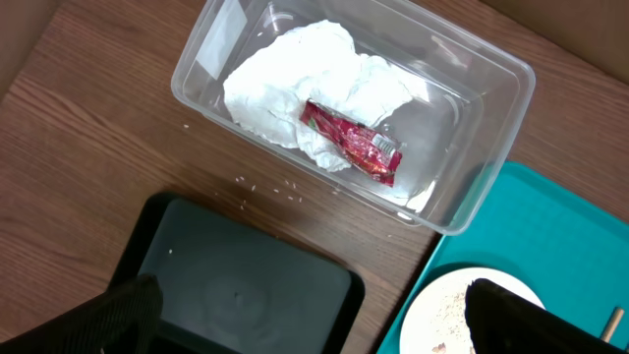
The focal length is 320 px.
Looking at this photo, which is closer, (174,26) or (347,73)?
(347,73)

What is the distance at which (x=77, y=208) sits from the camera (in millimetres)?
397

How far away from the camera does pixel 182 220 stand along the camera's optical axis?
0.396 meters

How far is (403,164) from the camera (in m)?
0.407

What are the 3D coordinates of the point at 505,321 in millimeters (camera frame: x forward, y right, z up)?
(77, 46, -34)

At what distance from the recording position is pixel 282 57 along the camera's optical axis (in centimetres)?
38.6

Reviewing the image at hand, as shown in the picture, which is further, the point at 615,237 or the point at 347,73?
the point at 615,237

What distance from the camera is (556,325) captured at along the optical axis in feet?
0.215

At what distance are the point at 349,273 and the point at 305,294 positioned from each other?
61 millimetres

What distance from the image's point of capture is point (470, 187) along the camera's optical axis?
0.328 meters

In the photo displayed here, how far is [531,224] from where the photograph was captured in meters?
0.411

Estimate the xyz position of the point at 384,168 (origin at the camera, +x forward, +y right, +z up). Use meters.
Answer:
(0.381, 0.081, 0.012)

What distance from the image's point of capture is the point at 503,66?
0.311m

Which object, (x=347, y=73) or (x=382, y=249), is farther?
(x=382, y=249)

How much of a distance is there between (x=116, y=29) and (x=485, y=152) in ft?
1.540

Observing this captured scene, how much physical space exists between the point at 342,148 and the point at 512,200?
0.235 m

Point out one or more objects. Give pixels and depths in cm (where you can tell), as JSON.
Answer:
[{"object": "black tray", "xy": [237, 286], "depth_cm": 39.6}, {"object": "clear tub", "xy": [482, 187]}, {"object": "napkin", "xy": [296, 93], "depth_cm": 37.9}]

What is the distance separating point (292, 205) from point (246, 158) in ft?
0.271
